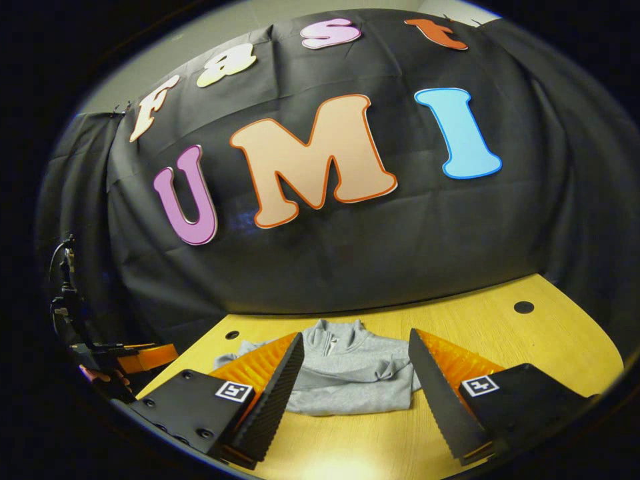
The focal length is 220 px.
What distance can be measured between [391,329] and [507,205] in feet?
1.535

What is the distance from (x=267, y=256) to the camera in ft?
1.901

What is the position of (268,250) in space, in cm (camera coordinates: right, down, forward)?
(-14.2, 3.1, 57.4)

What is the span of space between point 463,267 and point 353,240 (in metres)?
0.293

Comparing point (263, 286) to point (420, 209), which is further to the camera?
point (263, 286)

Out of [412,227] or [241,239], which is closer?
[412,227]

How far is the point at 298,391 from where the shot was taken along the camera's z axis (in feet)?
1.067

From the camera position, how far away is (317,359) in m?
0.415

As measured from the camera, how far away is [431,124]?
0.396 metres

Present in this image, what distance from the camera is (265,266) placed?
0.591m

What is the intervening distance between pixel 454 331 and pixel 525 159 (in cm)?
54.9

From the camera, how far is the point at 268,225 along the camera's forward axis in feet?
1.820

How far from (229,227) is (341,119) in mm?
444

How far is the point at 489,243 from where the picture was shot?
1.342 ft

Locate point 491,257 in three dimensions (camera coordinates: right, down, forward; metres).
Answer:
(0.432, 0.047, 0.414)

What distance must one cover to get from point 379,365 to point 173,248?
0.774 m

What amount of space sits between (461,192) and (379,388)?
1.646ft

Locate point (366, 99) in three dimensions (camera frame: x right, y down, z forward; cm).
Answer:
(9.8, -40.3, 42.1)

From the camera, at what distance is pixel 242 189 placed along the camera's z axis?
54.7cm

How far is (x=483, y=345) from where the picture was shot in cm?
28.2
